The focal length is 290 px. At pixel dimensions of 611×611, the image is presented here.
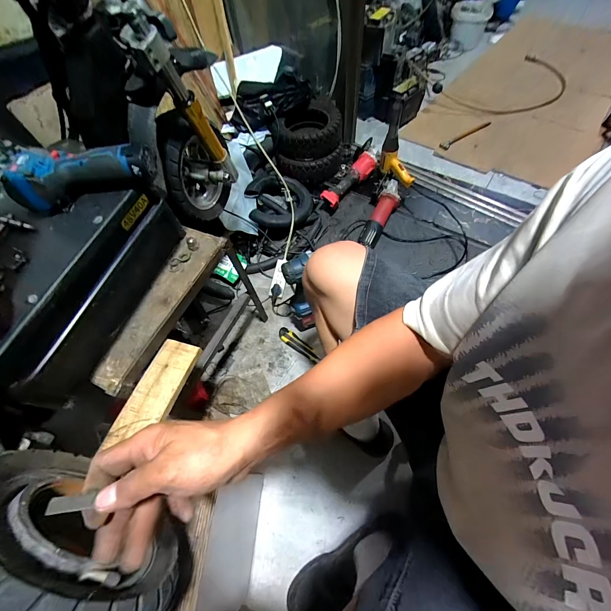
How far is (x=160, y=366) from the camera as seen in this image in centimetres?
51.7

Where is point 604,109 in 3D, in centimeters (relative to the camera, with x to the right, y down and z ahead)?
(138.5, -90.0, 132.0)

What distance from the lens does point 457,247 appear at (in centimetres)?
96.0

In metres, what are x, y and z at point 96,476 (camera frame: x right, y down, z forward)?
(-0.178, 0.147, 0.249)

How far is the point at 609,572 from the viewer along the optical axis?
185 millimetres

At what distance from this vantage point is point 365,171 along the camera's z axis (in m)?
1.094

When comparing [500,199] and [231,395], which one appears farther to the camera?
[500,199]

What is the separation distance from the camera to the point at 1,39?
75.3cm

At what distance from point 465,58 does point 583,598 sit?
2454mm

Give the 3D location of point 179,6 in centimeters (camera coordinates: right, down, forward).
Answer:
(-41.3, -98.9, 102.1)

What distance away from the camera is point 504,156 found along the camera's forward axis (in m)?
1.311

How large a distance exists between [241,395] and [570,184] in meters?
0.768

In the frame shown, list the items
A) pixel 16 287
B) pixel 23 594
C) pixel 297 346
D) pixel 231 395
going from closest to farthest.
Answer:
pixel 23 594 → pixel 16 287 → pixel 231 395 → pixel 297 346

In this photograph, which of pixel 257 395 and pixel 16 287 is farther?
pixel 257 395

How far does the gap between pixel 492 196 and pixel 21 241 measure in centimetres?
131.4

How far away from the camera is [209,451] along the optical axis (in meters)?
0.246

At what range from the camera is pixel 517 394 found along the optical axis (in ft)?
0.863

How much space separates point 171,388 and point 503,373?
48.1 cm

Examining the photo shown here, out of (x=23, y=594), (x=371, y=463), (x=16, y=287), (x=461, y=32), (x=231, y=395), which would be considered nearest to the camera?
(x=23, y=594)

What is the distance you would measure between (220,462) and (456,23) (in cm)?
275.2

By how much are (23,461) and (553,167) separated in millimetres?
1990

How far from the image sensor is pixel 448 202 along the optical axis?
3.435ft
